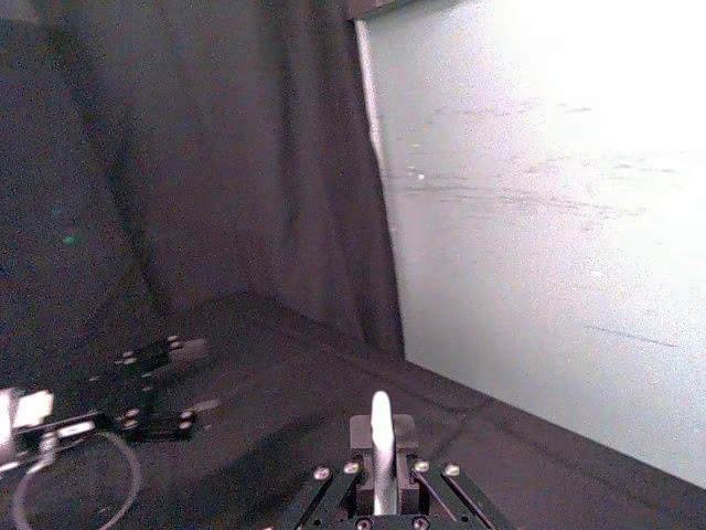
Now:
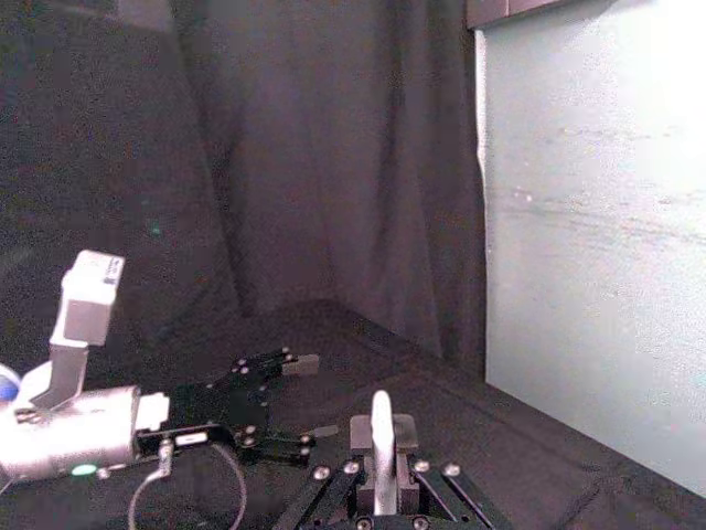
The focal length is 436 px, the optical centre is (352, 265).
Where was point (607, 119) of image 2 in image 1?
[475, 99]
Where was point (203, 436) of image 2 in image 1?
[87, 425]
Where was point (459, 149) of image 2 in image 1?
[354, 135]
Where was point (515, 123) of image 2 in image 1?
[402, 107]
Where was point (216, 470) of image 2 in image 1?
[119, 461]
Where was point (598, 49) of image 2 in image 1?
[460, 35]
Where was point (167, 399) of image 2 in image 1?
[49, 396]
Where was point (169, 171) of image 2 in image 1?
[58, 177]
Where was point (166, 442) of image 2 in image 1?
[47, 435]
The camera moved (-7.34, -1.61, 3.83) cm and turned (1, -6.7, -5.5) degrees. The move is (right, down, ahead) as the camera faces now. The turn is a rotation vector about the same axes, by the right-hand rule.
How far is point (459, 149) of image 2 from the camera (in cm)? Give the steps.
In image 1: (354, 135)
Lens distortion: small
Corrected for the turn = (354, 135) rotated by (-1, 6.7, 5.5) degrees = (417, 145)
Parallax in x = 417 − 459 = -42 px
Pixels from centre = 417 − 352 = 65 px
Depth = (focal length × move right − pixels from centre × move ahead) ÷ parallax = (436 × (-7.34) − 65 × 3.83) ÷ (-42) = (-3200.24 − 248.95) ÷ (-42) = -3449.19 ÷ (-42) = 82.1 cm
